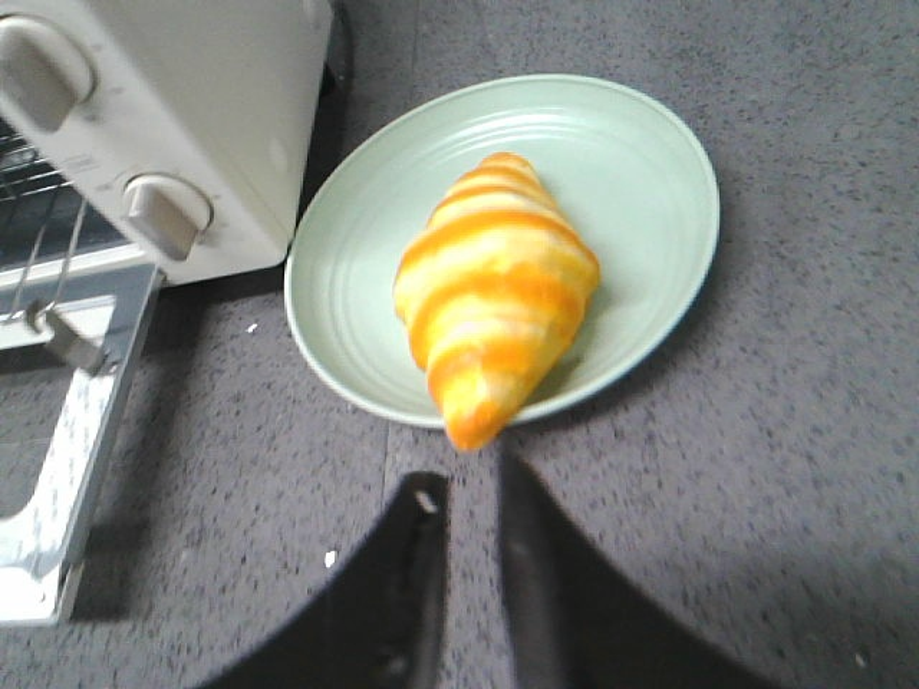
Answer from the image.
[INFO] tool tip to the plate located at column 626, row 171 along axis: 23.9 centimetres
[INFO] the white TOSHIBA oven observed depth: 26.8 centimetres
[INFO] the white TOSHIBA oven alignment move from the tool axis: left 11.6 centimetres, up 4.9 centimetres
[INFO] the plate left/right from fingers: right 7.6 centimetres
[INFO] gripper lateral delta to the bread: right 1.1 centimetres
[INFO] the bread distance from lens: 25.3 centimetres
